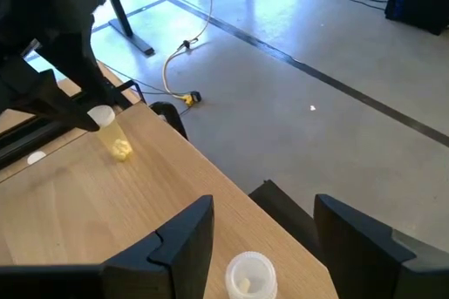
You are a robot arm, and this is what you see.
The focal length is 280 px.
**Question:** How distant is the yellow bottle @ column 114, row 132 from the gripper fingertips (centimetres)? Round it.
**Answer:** 23 centimetres

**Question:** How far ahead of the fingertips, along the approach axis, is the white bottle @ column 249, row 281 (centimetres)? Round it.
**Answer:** 4 centimetres

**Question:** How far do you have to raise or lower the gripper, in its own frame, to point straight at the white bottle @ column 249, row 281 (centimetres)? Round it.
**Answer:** 8 centimetres down

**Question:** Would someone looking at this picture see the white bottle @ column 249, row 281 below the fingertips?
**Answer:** yes

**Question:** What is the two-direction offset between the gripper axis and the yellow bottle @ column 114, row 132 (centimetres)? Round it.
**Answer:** 14 centimetres left and 2 centimetres down

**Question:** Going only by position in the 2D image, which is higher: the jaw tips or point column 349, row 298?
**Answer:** the jaw tips

